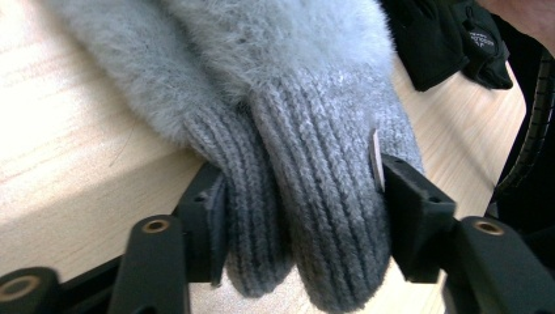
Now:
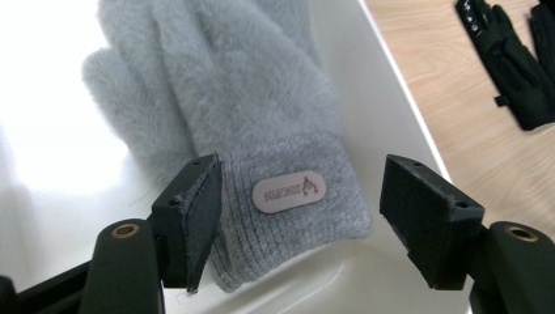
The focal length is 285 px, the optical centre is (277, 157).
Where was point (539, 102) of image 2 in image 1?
[437, 44]
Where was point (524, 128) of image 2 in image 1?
[417, 89]
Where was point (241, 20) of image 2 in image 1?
out of view
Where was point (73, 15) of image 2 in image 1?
out of view
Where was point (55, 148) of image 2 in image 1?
out of view
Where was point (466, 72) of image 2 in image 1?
out of view
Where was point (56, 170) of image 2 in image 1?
out of view
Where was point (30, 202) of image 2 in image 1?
out of view
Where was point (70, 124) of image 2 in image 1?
out of view
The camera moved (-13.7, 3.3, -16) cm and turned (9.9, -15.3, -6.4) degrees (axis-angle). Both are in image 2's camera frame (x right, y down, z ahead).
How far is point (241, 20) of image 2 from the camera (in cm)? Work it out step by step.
Match in image 1: out of view, so can't triangulate
Estimated depth: about 16.2 cm
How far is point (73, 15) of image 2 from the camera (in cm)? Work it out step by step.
Match in image 1: out of view, so can't triangulate
Estimated depth: about 19.1 cm
